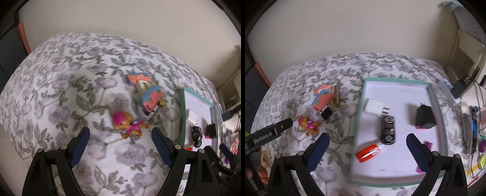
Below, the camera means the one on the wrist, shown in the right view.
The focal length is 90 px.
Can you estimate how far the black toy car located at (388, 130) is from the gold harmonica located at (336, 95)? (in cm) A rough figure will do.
It comes to 18 centimetres.
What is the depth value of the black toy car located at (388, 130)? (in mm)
It's about 187 millimetres away.
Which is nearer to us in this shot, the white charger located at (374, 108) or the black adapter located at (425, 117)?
That's the black adapter.
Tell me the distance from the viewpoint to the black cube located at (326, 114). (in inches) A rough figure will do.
Estimated at 10 inches.
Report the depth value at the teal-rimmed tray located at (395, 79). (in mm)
280 millimetres or so.
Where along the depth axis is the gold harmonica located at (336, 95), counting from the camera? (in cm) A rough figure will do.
About 27 centimetres.
